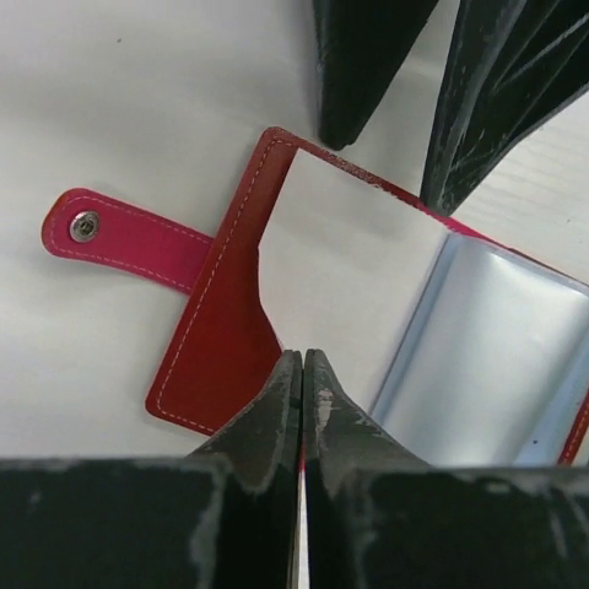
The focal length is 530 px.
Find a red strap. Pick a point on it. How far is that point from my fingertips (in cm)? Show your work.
Where the fingertips would meet: at (304, 362), depth ≈ 14.9 cm
Red strap: at (135, 242), depth ≈ 17.7 cm
Ahead = object depth − fingertip depth = 17.7 − 14.9 = 2.8 cm
Right of the fingertips ≈ -5.7 cm
Down from the fingertips ≈ -3.7 cm
Distance = √(ahead² + right² + down²) = √(2.8² + (-5.7)² + (-3.7)²) = 7.3 cm
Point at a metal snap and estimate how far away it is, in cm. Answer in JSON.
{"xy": [84, 227], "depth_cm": 17.2}
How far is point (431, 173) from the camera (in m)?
0.147
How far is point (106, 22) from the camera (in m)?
0.170
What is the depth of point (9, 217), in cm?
17.1
